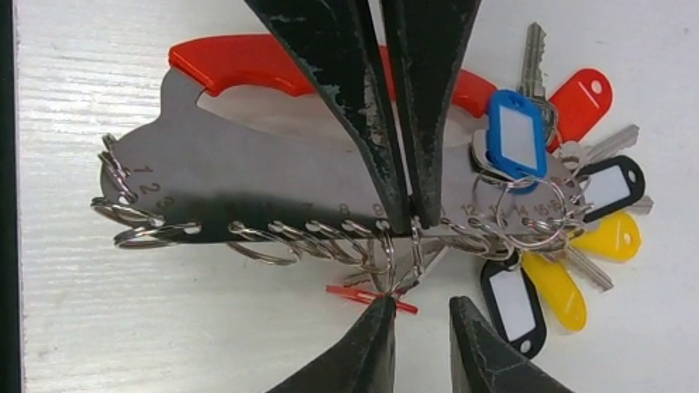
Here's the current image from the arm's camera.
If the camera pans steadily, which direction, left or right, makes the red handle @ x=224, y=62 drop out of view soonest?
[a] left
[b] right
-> [b]
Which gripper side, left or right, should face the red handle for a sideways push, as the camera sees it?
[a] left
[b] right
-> [a]
